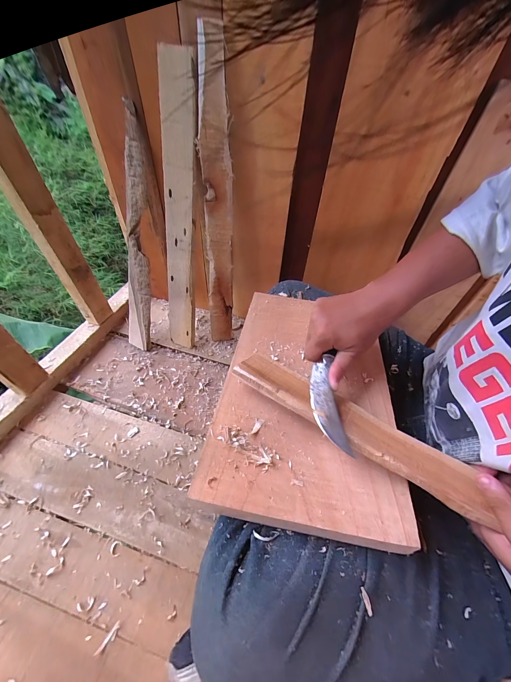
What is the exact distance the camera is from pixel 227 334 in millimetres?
662

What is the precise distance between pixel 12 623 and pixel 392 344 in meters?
0.651

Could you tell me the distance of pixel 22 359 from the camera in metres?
0.477

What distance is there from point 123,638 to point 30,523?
0.214m

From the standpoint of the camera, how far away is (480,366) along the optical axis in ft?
0.847

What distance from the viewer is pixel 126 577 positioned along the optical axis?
0.375 meters

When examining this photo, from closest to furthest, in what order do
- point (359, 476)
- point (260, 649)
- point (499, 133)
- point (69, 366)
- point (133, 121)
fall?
point (260, 649)
point (359, 476)
point (499, 133)
point (133, 121)
point (69, 366)

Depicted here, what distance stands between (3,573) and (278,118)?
0.769 m

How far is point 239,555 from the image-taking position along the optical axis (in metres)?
0.231

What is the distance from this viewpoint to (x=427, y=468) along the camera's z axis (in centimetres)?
24.6

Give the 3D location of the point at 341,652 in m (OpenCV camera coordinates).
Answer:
(0.062, 0.226, 0.195)

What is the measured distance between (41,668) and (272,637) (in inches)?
13.49

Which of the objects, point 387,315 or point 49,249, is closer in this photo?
point 387,315

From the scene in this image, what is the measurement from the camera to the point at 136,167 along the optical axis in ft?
1.544

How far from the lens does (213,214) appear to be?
0.481 metres

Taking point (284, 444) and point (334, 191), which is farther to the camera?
point (334, 191)

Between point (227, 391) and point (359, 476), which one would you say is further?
point (227, 391)

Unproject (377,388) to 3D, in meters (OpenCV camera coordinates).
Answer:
(0.154, 0.060, 0.338)

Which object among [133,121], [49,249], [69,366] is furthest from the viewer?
[69,366]

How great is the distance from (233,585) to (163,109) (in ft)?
1.935

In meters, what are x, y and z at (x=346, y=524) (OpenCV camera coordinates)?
(0.080, 0.161, 0.236)

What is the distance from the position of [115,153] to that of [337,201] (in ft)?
1.419

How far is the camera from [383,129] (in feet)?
1.301
